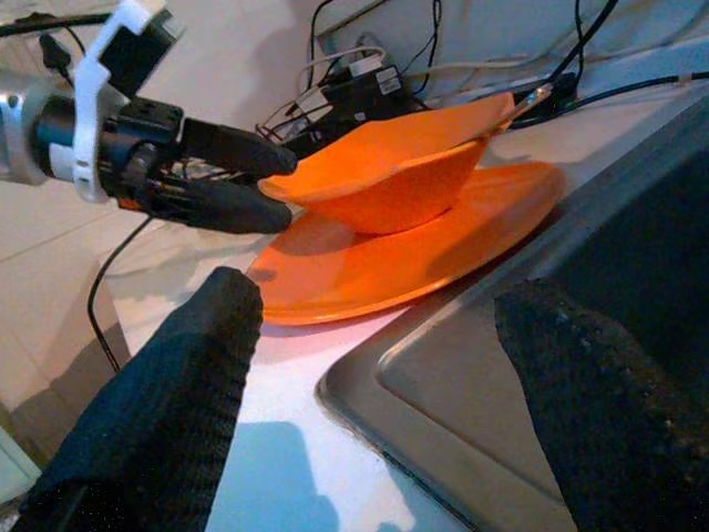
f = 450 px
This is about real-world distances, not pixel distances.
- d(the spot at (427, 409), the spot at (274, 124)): 0.708m.
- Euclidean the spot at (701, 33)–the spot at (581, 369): 0.497m.
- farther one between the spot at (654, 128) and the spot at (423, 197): The spot at (654, 128).
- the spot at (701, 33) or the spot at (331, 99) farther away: The spot at (331, 99).
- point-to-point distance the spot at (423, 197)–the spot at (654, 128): 0.221m.
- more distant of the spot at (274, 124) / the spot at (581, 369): The spot at (274, 124).
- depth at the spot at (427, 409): 0.173m.
